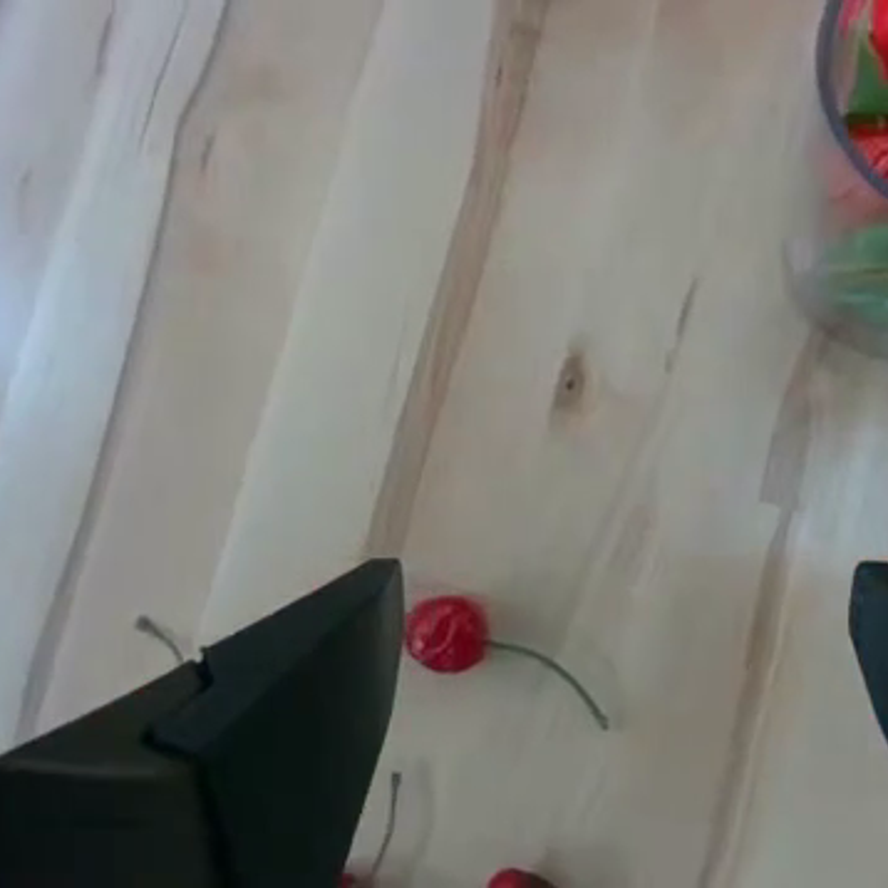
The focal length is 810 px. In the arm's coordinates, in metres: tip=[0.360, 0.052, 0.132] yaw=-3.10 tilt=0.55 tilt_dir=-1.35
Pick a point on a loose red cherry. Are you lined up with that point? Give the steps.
Loose red cherry: pixel (447, 636)
Going straight down, the gripper lands at: (642, 601)
Offset right in the picture ≈ -0.052 m
Offset up in the picture ≈ -0.009 m
Picture right, in the arm's axes = (cos(yaw), sin(yaw)) = (cos(-3.10), sin(-3.10)) = (-0.999, -0.042)
Picture up, in the arm's axes = (-sin(yaw), cos(yaw)) = (0.042, -0.999)
Move = offset right × picture right + offset up × picture up = -0.052 × (-0.999, -0.042) + (-0.009) × (0.042, -0.999) = (0.052, 0.011) m
New position = tip + move = (0.360, 0.052) + (0.052, 0.011) = (0.412, 0.063) m
Distance to move = √(0.052² + 0.011²) = 0.053 m
Lined up (within 0.02 m)? 0.053 ≥ 0.02, so no
